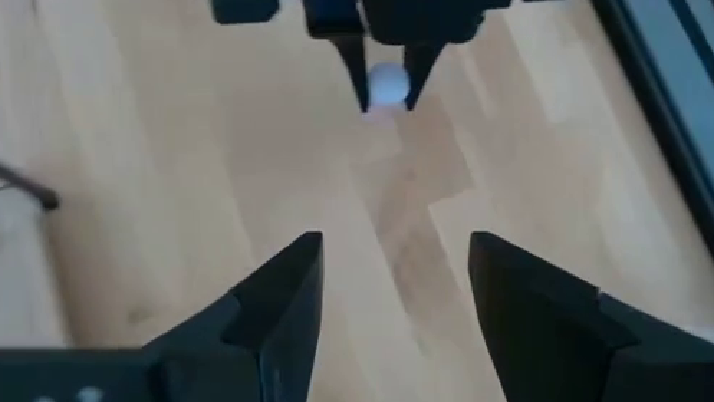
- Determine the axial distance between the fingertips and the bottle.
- 188 mm
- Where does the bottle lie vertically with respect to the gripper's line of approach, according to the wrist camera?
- 11 mm up
